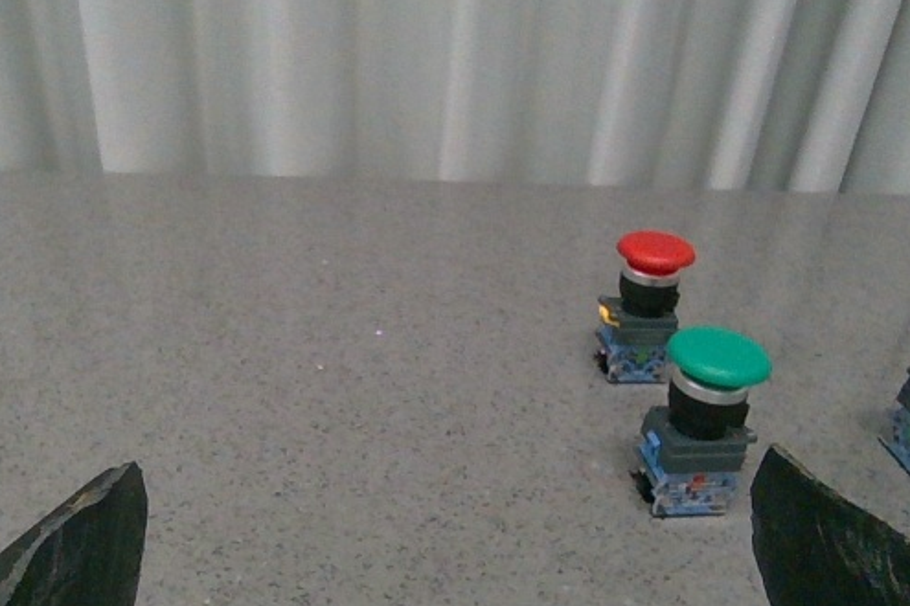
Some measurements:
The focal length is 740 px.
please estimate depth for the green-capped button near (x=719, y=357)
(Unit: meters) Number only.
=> 0.277
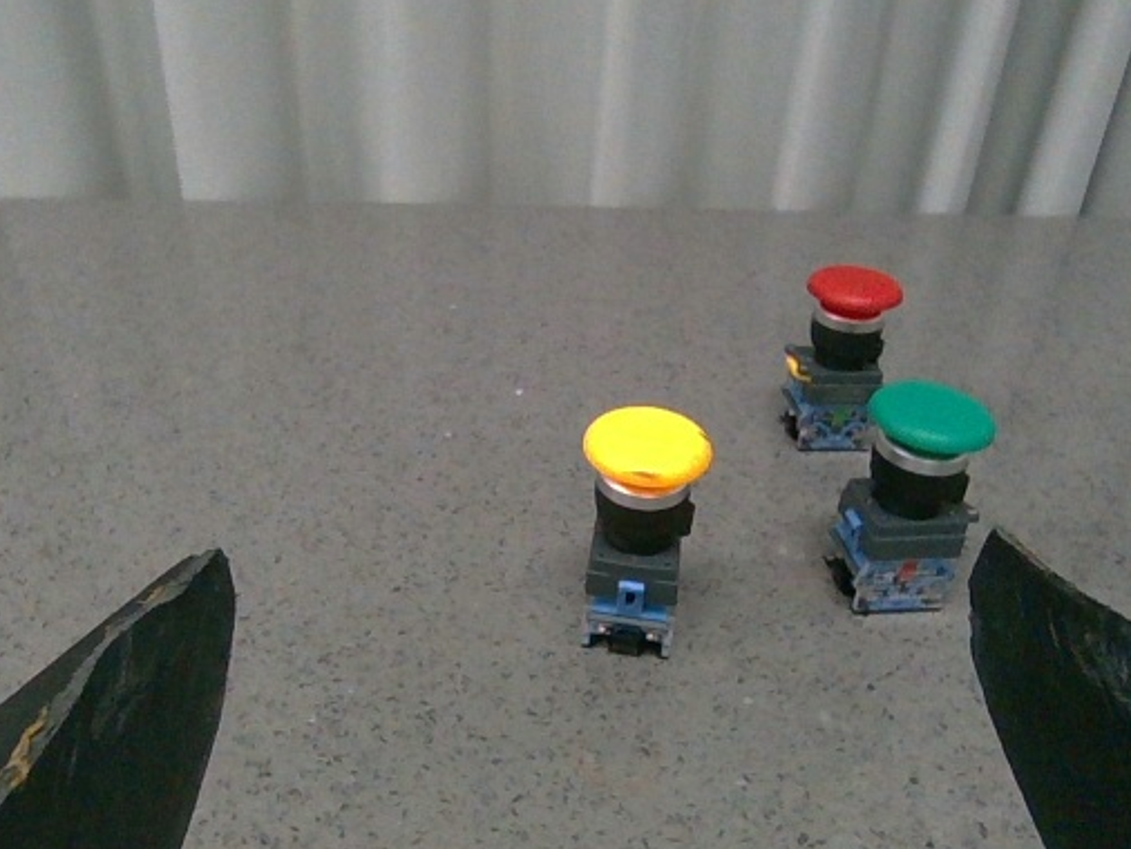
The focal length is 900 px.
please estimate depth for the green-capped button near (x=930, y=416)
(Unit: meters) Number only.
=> 0.279
